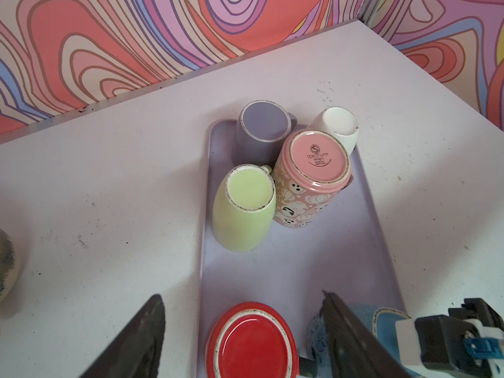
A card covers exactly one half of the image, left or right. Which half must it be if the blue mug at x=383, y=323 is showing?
left

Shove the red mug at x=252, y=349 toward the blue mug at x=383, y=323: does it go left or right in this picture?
right

